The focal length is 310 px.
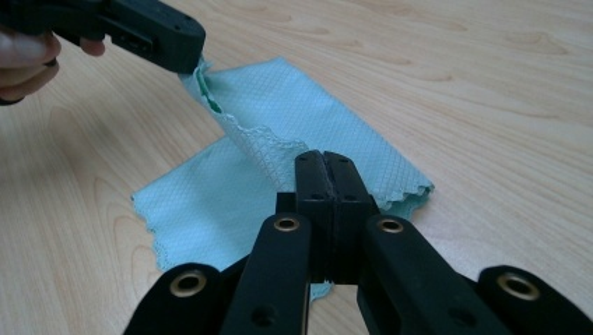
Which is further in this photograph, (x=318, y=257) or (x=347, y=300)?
(x=347, y=300)

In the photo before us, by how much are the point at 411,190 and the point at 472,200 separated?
35 mm

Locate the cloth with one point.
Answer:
(280, 119)

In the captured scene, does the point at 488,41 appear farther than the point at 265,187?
Yes

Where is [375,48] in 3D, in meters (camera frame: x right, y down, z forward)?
(0.065, -0.098, 0.248)

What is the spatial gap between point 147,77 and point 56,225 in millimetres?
154

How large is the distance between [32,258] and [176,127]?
123 mm

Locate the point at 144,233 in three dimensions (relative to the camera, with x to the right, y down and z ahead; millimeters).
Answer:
(-92, 40, 184)

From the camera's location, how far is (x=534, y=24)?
0.228m

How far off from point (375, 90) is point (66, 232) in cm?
22.9

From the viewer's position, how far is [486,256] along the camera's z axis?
0.140 meters

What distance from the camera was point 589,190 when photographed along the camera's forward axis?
0.486 ft

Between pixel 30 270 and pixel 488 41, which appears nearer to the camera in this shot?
pixel 30 270

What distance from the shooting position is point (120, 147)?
0.235 m

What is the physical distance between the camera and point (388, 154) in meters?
0.165

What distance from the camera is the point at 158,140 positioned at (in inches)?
9.11

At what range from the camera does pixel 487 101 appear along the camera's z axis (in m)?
0.193

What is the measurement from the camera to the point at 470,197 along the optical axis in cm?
15.8
